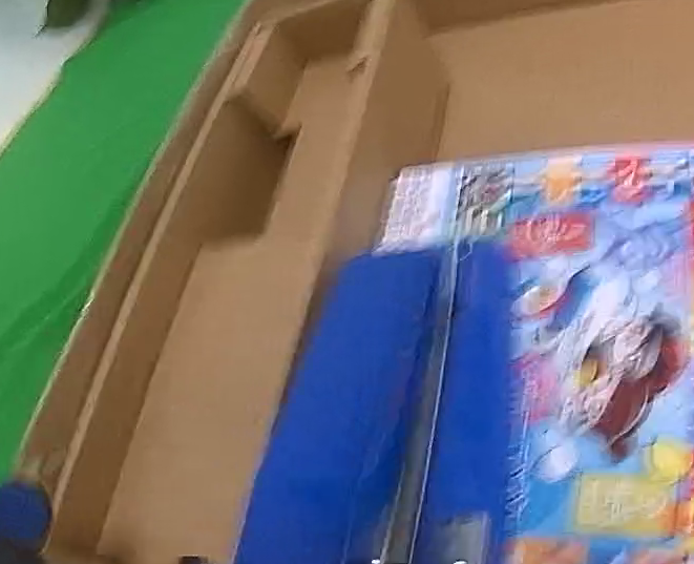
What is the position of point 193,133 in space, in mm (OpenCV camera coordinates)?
(-64, -65, 269)

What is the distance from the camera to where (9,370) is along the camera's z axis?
1.249 ft

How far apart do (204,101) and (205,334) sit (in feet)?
0.38

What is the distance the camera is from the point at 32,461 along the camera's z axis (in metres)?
0.19

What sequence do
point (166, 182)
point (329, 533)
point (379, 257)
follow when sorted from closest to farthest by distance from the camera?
point (329, 533) → point (379, 257) → point (166, 182)

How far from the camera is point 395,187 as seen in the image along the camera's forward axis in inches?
8.98

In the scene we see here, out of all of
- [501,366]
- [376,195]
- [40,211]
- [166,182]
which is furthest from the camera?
[40,211]

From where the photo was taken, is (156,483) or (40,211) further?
(40,211)

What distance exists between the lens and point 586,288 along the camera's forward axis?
0.17m

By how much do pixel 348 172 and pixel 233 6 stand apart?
447 mm

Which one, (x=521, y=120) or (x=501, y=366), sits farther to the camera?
(x=521, y=120)

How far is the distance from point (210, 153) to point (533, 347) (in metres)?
0.17

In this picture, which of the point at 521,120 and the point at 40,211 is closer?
the point at 521,120

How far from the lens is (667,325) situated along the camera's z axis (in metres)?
0.15

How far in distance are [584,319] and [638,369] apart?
0.02 metres

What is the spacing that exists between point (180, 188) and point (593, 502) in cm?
19.3

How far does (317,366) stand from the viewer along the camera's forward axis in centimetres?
15.7

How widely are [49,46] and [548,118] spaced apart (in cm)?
79.4

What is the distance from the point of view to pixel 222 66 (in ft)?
0.94

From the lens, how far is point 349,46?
286mm

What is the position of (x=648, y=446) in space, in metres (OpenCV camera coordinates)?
(0.073, 0.036, 0.139)

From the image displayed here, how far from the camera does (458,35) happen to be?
32.8 cm

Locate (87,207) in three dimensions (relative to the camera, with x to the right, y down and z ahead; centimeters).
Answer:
(-19.3, -6.2, 46.0)
